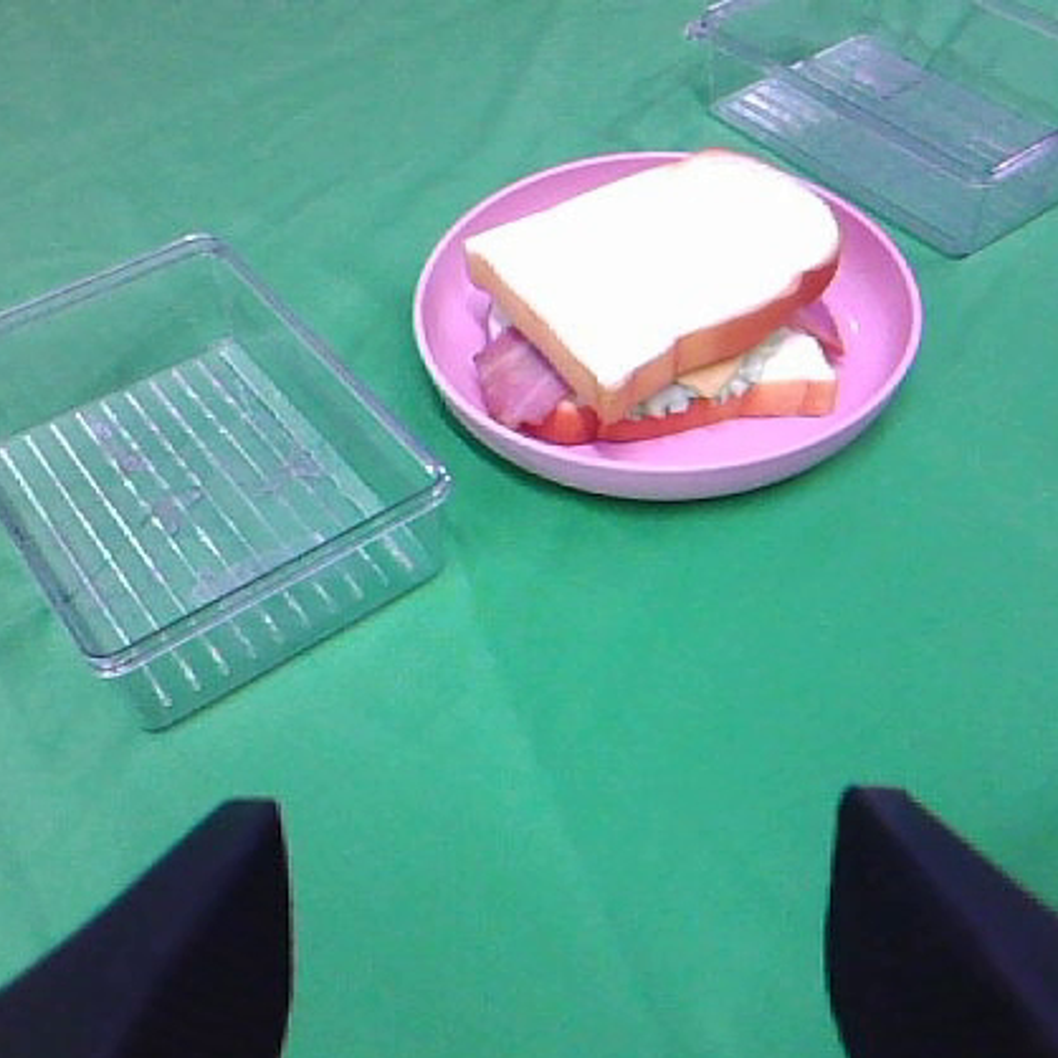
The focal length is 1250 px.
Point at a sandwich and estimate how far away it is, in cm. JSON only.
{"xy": [654, 302], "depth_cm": 48.3}
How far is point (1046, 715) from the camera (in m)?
0.423
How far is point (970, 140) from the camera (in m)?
0.648
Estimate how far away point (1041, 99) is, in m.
0.652
